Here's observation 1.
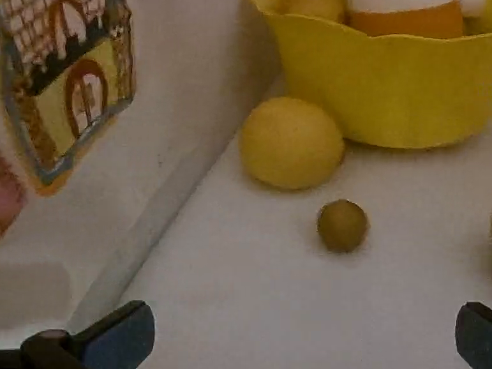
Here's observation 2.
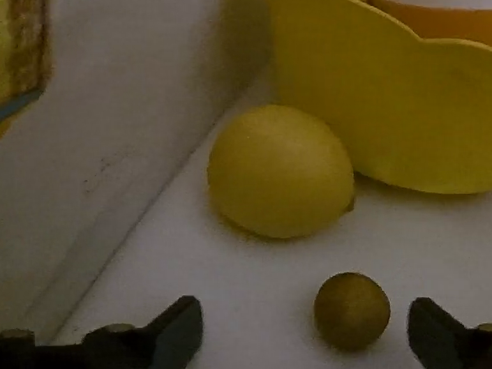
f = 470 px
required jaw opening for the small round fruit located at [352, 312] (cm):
2.7
